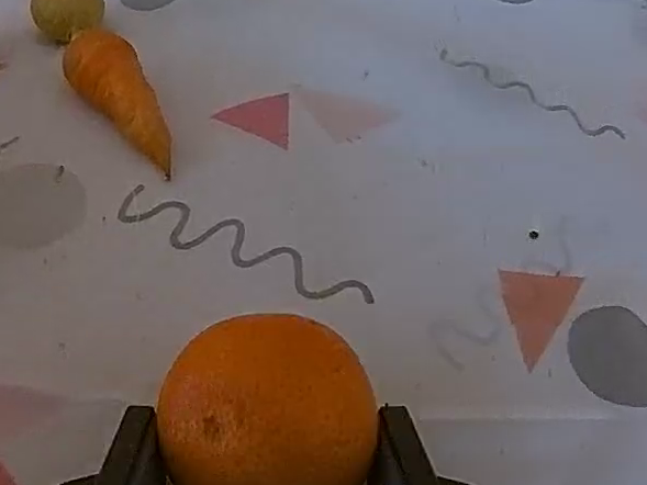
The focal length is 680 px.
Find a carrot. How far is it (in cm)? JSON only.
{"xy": [120, 93], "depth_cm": 18.4}
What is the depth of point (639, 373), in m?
0.14
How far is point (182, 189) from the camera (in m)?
0.17
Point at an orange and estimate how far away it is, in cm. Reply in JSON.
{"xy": [263, 388], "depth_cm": 10.3}
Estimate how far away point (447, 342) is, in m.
0.15
